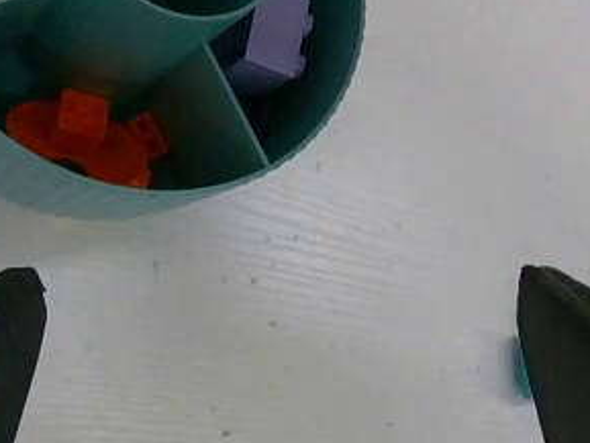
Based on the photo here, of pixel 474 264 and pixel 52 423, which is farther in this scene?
pixel 474 264

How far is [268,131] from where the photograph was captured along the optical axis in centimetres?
28.4

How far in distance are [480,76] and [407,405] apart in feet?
0.576

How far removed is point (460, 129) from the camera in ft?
1.341

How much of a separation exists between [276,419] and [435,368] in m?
0.088

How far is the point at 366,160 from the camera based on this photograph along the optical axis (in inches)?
14.87

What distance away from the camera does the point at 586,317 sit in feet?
0.373

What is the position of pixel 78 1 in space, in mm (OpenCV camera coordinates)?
(-59, -61, 218)

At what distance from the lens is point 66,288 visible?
0.302 m

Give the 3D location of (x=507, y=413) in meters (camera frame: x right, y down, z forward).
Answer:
(0.106, 0.096, 0.400)

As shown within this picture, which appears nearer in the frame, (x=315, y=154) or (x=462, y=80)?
(x=315, y=154)

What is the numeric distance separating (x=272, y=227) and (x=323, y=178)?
3.5 centimetres

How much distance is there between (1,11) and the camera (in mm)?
217

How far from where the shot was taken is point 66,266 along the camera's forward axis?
303mm

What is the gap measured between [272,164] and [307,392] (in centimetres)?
13.8

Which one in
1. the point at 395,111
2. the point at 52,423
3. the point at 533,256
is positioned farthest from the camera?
the point at 533,256

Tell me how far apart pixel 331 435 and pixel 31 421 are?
0.418 ft

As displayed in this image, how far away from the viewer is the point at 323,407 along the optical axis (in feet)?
1.147

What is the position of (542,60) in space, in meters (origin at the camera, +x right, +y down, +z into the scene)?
(0.140, -0.091, 0.446)

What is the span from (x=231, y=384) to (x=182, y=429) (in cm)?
2.7

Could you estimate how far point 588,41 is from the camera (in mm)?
468

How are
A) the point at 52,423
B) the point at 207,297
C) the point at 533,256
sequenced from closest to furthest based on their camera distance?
the point at 52,423 → the point at 207,297 → the point at 533,256

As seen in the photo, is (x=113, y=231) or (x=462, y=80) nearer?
(x=113, y=231)
